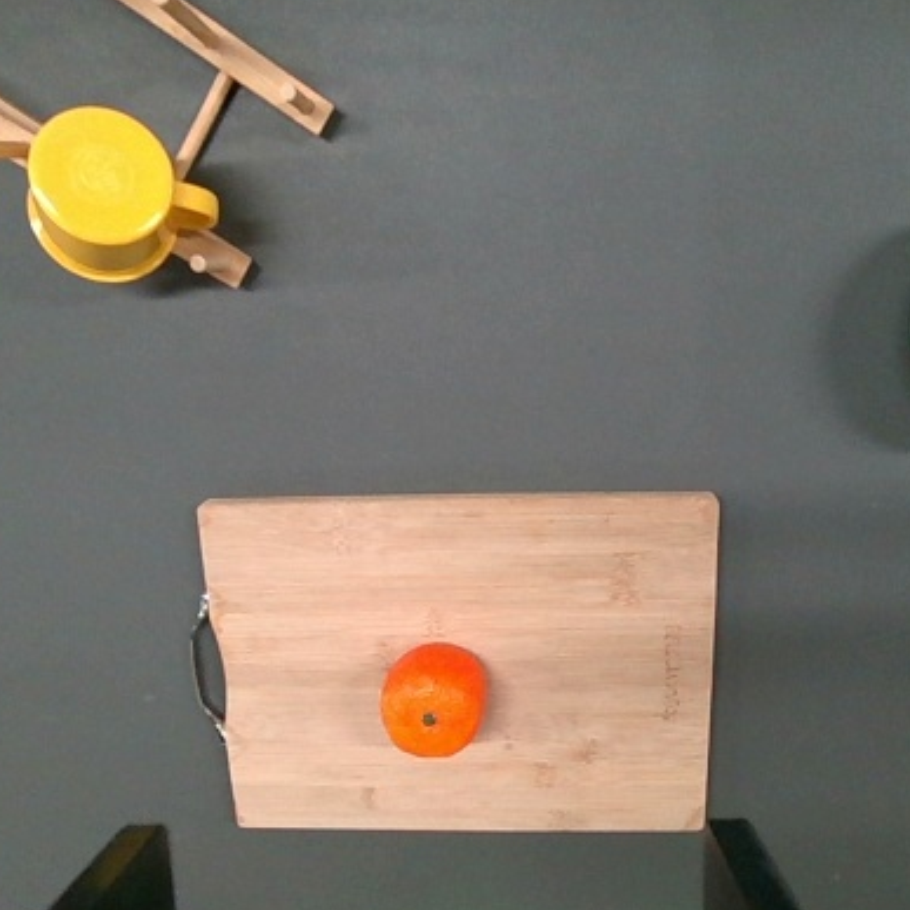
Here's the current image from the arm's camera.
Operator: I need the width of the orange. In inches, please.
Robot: 2.5 inches
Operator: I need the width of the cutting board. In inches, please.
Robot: 12.8 inches
